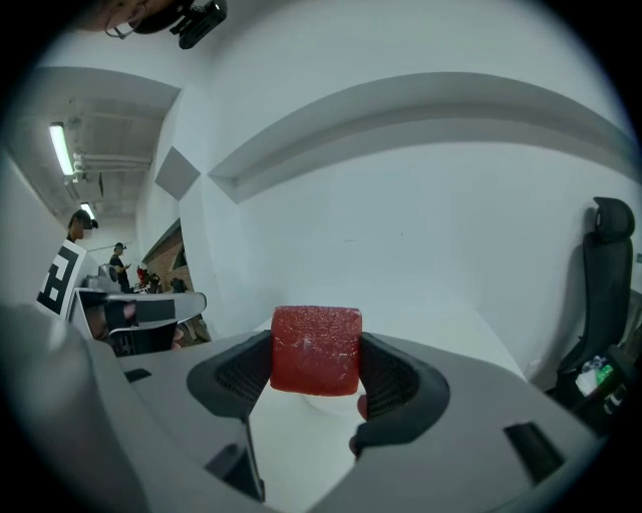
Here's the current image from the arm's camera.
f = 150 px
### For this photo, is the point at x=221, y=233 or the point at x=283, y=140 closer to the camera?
the point at x=283, y=140

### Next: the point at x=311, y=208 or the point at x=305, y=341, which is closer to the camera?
the point at x=305, y=341

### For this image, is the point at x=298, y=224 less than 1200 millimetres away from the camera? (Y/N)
Y

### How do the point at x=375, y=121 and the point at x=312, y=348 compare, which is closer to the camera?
the point at x=312, y=348

